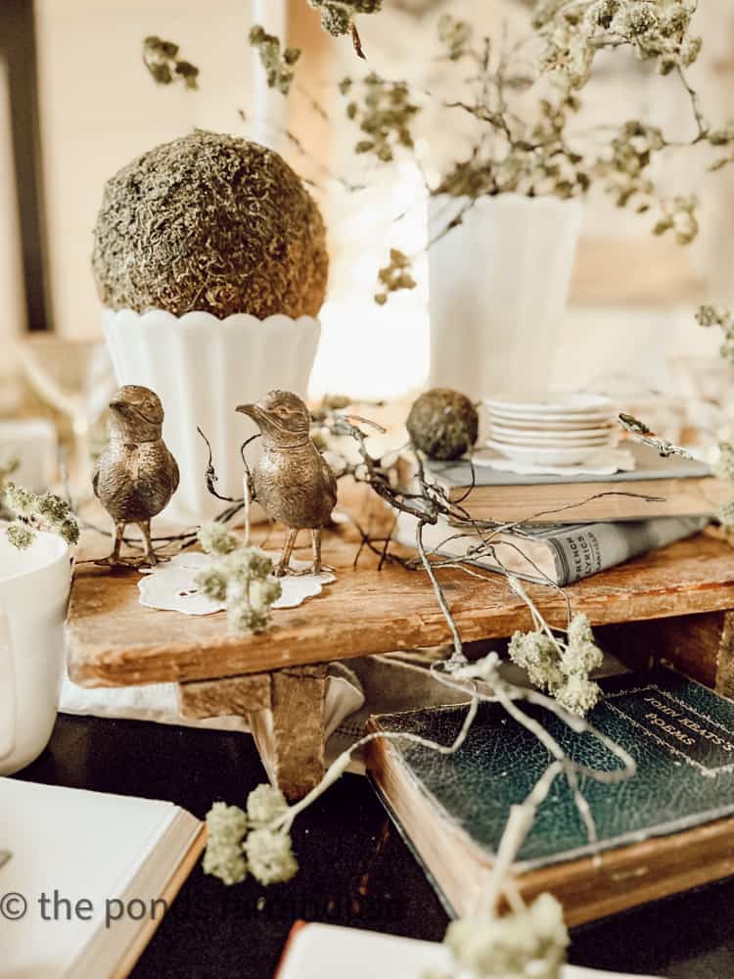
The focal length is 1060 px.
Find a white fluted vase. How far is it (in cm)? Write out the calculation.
Location: (209, 386)
Endpoints: (192, 521), (219, 319)
Apparent size = sqrt((219 - 192)**2 + (521 - 319)**2) = 204 px
Real size ~ 11.6 cm
Depth = focal length * real size / apparent size = 1060 * 11.6 / 204 = 60.3 cm
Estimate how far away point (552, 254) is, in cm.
70.3
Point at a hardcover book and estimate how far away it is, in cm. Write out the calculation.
Location: (552, 545)
Endpoints: (399, 542), (708, 522)
Apparent size = sqrt((708 - 399)**2 + (542 - 522)**2) = 310 px
Real size ~ 16.1 cm
Depth = focal length * real size / apparent size = 1060 * 16.1 / 310 = 55.1 cm
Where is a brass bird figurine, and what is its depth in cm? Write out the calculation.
Location: (292, 473)
Endpoints: (274, 391), (313, 573)
Apparent size = sqrt((313 - 274)**2 + (573 - 391)**2) = 186 px
Real size ~ 8.9 cm
Depth = focal length * real size / apparent size = 1060 * 8.9 / 186 = 50.7 cm
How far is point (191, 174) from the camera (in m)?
0.564
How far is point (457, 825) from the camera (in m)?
0.437
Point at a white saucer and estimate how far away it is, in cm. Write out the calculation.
Location: (554, 436)
Endpoints: (488, 434), (619, 438)
Apparent size = sqrt((619 - 488)**2 + (438 - 434)**2) = 131 px
Real size ~ 7.4 cm
Depth = focal length * real size / apparent size = 1060 * 7.4 / 131 = 59.9 cm
